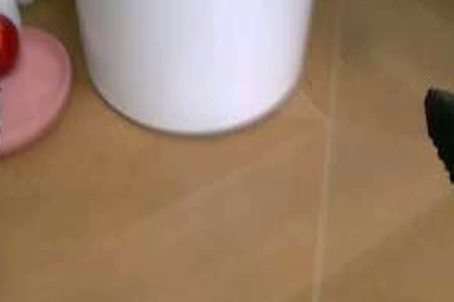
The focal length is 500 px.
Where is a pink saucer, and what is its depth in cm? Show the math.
Position in the image: (34, 90)
Edge pixels: (31, 141), (38, 29)
Size in the image = √((38 − 31)² + (141 − 29)²) = 112 px
Real size ≈ 17.0 cm
Distance from the camera = focal length × real size ÷ size in the image = 500 × 17.0 ÷ 112 = 75.9 cm
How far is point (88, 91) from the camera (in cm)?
75.1
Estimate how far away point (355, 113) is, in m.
0.694
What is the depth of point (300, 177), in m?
0.628
